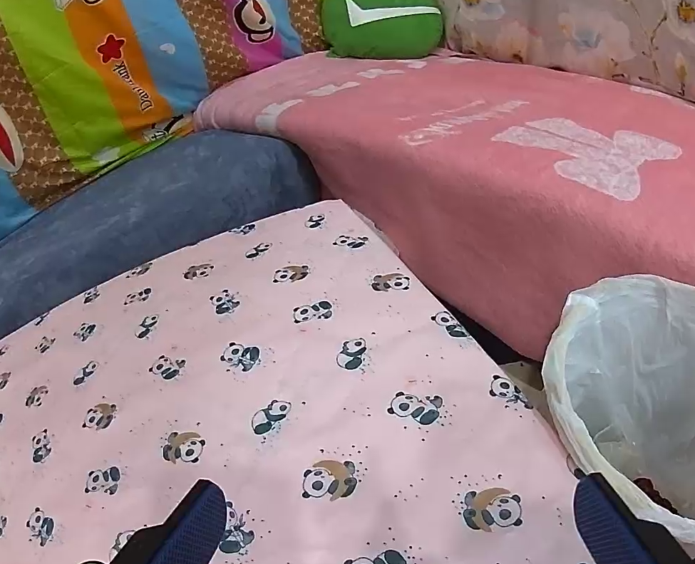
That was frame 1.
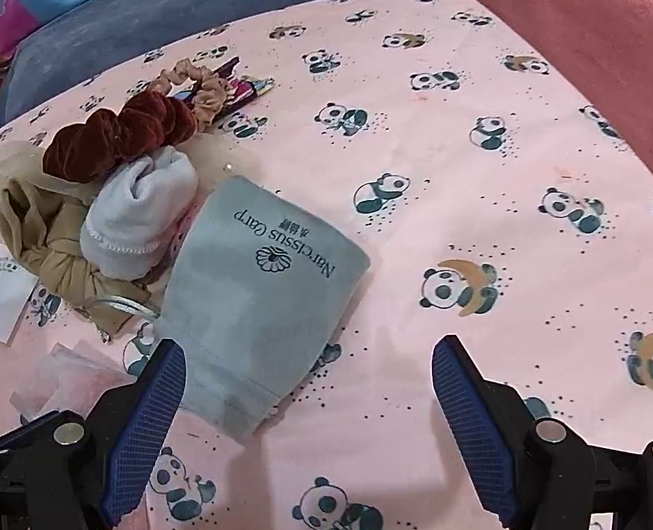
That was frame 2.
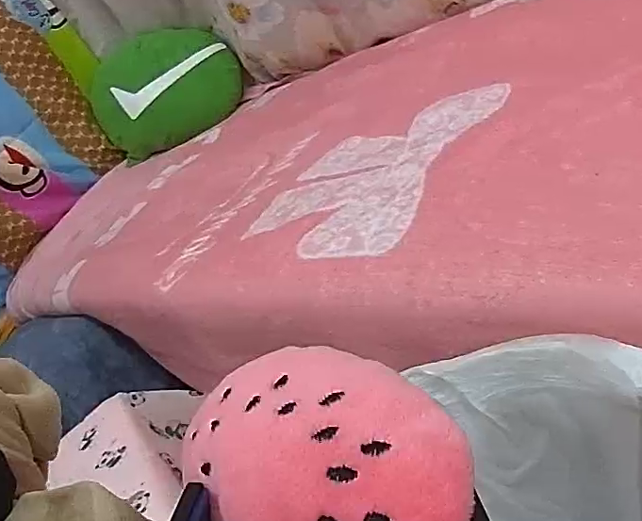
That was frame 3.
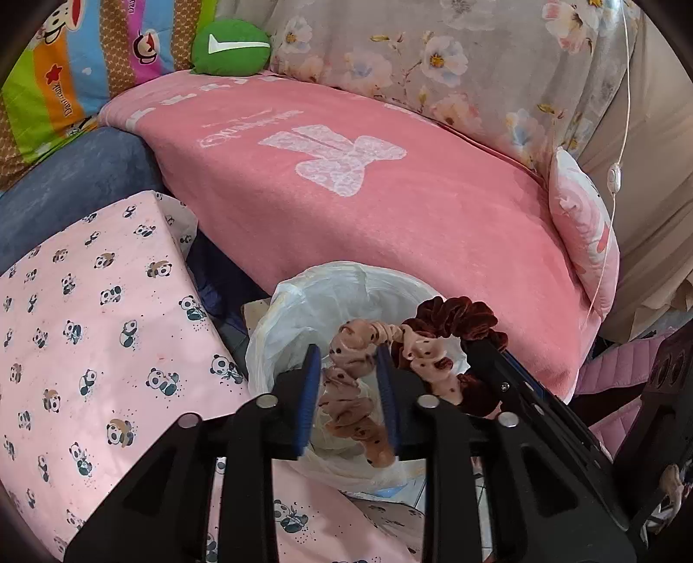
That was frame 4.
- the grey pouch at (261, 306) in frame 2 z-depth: 16.6 cm
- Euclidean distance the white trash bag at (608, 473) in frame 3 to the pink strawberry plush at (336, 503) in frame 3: 28.7 cm
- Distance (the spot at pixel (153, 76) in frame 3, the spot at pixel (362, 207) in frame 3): 94.5 cm
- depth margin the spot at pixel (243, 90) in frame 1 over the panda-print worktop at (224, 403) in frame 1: 68.4 cm
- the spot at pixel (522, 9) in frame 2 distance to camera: 42.8 cm
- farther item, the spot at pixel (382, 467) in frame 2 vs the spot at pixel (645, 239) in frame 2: the spot at pixel (645, 239) in frame 2
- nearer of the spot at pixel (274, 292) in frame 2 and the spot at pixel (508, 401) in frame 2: the spot at pixel (508, 401) in frame 2
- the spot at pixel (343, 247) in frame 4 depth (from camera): 36.2 cm
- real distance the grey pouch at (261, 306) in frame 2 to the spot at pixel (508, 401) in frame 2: 10.3 cm
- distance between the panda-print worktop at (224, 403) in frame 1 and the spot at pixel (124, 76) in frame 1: 88.9 cm
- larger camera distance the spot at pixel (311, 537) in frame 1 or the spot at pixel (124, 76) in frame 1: the spot at pixel (124, 76) in frame 1
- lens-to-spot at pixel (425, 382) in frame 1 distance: 30.2 cm
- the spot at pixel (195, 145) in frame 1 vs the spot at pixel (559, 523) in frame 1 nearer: the spot at pixel (559, 523) in frame 1
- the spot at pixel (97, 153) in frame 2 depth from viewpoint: 16.7 cm
